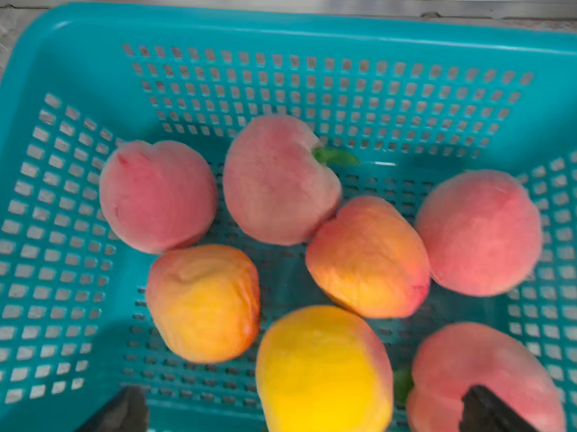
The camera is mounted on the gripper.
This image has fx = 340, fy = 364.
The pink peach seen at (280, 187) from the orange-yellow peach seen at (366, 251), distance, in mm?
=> approx. 60 mm
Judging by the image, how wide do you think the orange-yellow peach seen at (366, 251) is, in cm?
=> approx. 6.9 cm
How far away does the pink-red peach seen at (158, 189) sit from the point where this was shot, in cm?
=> approx. 21.1 cm
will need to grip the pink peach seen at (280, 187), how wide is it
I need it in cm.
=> approx. 6.0 cm
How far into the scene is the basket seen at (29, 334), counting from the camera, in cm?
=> approx. 20.5 cm
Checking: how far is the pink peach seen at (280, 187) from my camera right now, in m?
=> approx. 0.199 m
